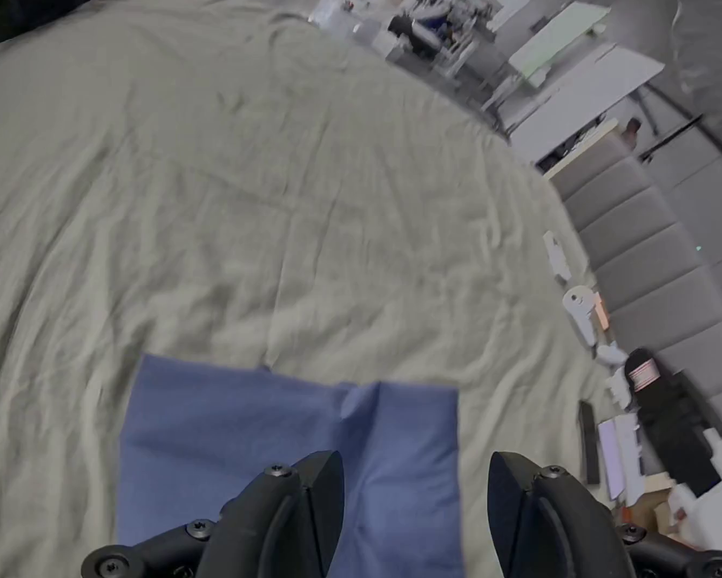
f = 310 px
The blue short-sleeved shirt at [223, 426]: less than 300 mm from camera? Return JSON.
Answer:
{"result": true}
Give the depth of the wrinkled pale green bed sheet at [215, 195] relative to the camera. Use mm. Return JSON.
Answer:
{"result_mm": 270}
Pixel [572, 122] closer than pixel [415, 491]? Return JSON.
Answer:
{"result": false}
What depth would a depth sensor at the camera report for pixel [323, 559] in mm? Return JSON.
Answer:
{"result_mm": 77}
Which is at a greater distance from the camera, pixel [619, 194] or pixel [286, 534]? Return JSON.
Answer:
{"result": "pixel [619, 194]"}
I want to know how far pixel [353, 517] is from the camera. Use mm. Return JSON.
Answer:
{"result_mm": 191}
